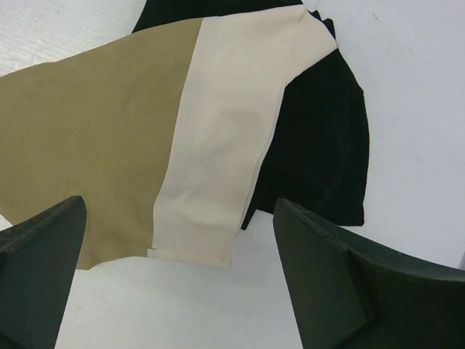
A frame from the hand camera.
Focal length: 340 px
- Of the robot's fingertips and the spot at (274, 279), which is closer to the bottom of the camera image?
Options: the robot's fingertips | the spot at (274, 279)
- the spot at (274, 279)
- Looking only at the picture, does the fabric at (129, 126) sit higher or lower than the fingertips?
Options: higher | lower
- higher
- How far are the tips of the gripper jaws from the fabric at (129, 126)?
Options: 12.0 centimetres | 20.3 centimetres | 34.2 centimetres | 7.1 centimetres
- 12.0 centimetres
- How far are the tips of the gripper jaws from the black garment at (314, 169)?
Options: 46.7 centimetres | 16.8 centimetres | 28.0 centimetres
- 16.8 centimetres
